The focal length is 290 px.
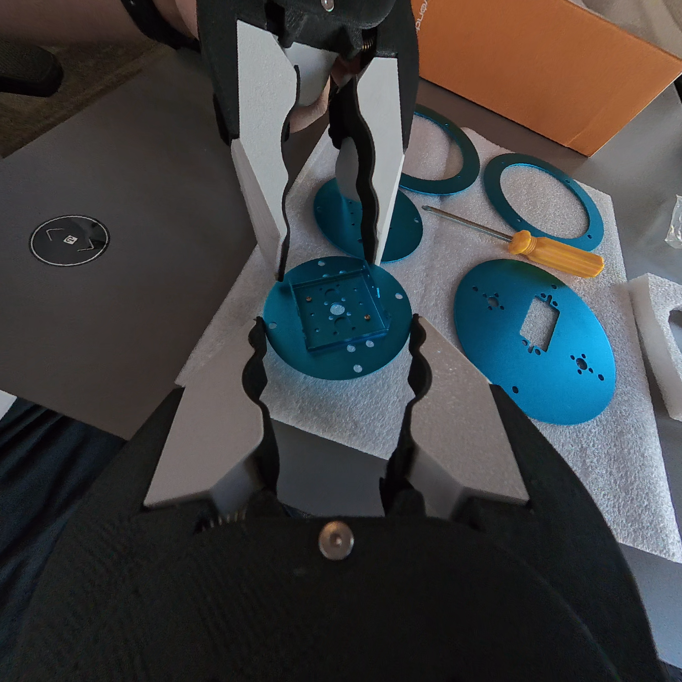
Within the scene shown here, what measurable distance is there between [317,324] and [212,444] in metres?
0.09

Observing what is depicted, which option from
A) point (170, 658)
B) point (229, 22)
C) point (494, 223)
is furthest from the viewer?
point (494, 223)

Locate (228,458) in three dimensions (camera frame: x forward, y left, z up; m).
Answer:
(0.068, 0.027, -0.028)

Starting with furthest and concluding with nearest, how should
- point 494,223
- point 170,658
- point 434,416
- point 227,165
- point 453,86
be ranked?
point 453,86 → point 494,223 → point 227,165 → point 434,416 → point 170,658

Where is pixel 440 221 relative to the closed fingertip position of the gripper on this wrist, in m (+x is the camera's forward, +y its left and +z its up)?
(0.066, -0.078, 0.078)

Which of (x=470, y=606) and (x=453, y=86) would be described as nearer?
(x=470, y=606)

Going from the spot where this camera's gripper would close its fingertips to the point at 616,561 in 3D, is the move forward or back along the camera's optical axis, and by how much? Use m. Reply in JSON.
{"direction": "back", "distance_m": 0.103}

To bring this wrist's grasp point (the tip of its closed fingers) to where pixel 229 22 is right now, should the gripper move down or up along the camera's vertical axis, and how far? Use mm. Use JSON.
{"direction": "up", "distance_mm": 110}

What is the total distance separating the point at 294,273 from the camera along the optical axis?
16.4 centimetres

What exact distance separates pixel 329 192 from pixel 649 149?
0.45 meters

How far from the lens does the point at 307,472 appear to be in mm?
134

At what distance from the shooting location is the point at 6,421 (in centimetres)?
22.3

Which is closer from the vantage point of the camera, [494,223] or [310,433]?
[310,433]

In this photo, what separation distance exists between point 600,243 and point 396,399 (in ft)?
0.83

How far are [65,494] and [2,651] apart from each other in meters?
0.09

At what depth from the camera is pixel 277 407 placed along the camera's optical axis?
141 mm

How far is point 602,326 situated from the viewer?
0.21 meters

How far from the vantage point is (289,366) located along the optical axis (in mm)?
150

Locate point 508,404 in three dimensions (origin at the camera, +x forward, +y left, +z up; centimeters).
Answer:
(8.2, -4.8, -1.8)

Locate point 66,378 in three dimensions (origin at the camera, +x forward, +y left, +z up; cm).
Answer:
(12.8, 12.3, -1.7)

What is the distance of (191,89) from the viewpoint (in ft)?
0.72

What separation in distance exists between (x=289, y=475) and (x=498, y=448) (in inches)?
3.74

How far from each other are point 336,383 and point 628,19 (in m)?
0.55

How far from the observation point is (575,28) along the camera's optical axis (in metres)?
0.25

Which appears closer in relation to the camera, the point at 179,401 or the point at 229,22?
the point at 179,401

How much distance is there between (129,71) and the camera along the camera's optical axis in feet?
4.18

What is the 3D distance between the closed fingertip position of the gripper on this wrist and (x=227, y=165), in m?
0.14
